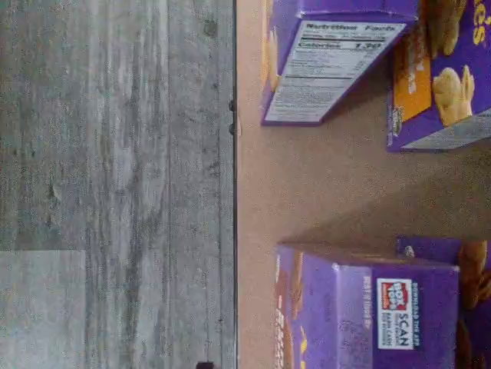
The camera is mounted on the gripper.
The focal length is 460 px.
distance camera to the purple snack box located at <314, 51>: 8in
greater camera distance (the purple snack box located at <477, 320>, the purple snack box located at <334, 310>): the purple snack box located at <477, 320>
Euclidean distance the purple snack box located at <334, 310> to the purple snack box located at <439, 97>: 7in
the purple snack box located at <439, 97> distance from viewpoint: 11in
